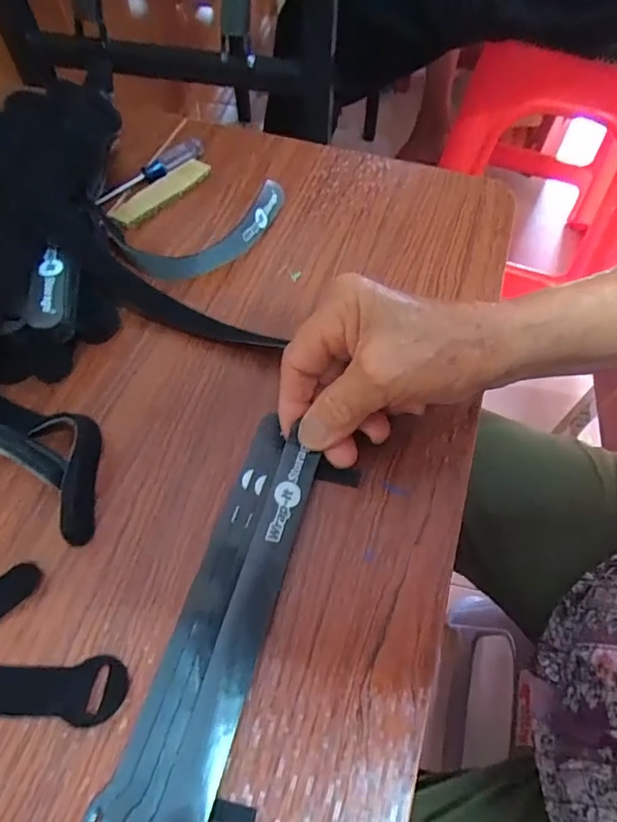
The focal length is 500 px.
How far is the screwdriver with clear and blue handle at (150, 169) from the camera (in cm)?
38.8
